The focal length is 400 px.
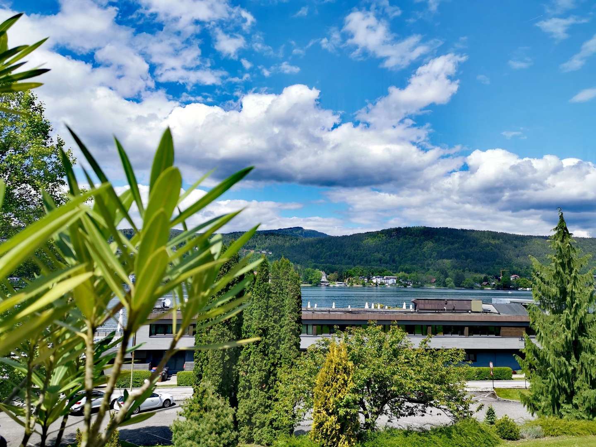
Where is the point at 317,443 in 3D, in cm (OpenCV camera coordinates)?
(62, 707, 1288)

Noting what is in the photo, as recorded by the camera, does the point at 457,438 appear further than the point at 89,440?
Yes

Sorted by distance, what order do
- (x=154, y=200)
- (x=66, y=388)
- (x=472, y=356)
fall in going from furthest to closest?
(x=472, y=356) → (x=66, y=388) → (x=154, y=200)

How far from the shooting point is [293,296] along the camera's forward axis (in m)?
21.5

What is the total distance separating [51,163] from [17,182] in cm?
143

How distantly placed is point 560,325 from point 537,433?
5.78 m

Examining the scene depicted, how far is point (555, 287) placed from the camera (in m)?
21.4

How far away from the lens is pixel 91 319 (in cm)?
149

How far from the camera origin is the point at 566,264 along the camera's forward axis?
2148cm

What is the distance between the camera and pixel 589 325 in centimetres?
2062

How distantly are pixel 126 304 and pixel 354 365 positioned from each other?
46.0 feet

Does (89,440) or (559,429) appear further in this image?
(559,429)

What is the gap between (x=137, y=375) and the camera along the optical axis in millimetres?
28922

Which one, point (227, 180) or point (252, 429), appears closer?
point (227, 180)

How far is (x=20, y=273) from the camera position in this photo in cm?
1310

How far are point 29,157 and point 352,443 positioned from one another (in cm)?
1499

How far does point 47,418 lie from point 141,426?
80.0ft

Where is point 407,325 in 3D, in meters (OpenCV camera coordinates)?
(9.49, 8.91, 34.94)

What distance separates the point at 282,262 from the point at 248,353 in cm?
551

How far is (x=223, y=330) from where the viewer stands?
18844 millimetres

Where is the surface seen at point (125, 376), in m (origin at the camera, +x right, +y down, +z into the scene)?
(-0.94, 0.83, 2.18)

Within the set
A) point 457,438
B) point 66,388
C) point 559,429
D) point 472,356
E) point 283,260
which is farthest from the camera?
point 472,356

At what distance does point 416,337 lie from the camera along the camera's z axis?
33.9 m
